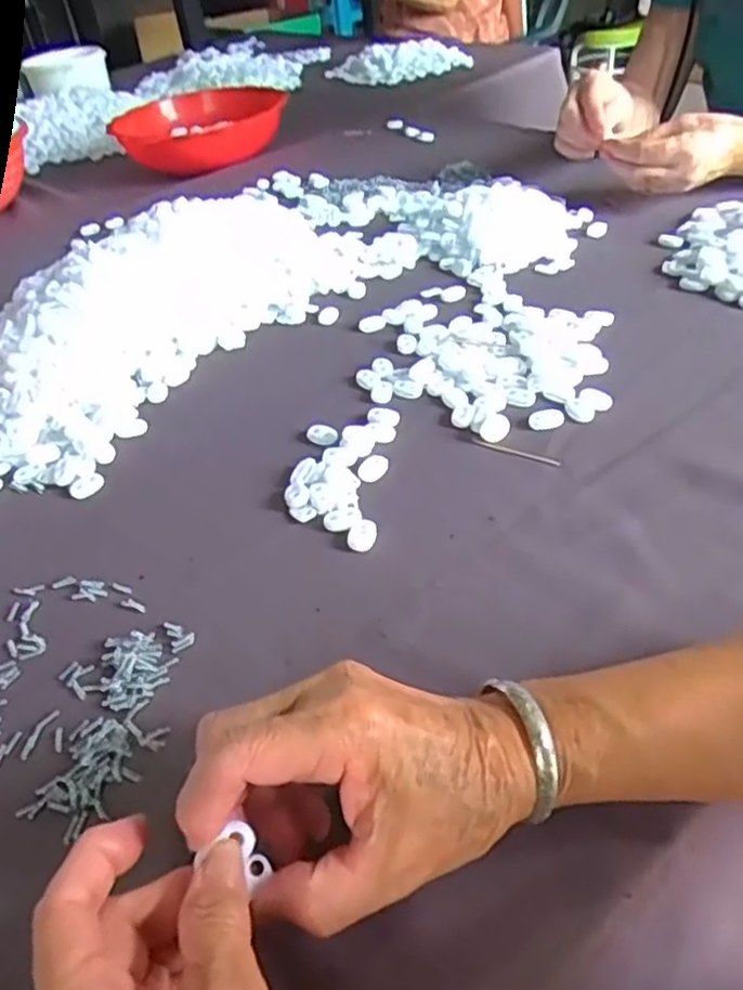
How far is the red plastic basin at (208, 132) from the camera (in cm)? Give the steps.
Edges: (112, 137), (286, 94)
Physical size ≈ 25.2 cm
Size in pixels = √((286 - 112)² + (137 - 94)²) = 179 px
Focal length ≈ 780 px
Distance from the camera = focal length · physical size / size in pixels = 780 · 25.2 / 179 = 109.8 cm
